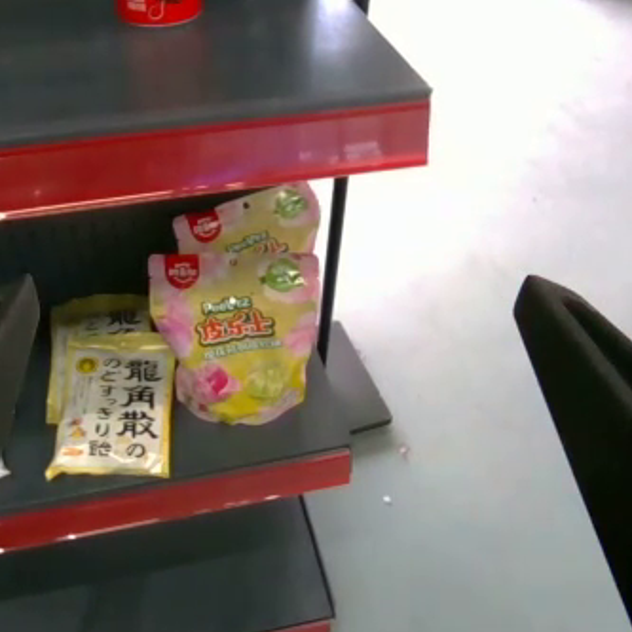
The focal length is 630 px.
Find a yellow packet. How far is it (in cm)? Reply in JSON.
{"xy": [111, 435], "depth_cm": 69.7}
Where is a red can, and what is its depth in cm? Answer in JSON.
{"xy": [145, 8], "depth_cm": 46.2}
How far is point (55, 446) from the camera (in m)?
0.692
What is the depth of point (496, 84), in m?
2.351
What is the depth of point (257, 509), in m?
1.096
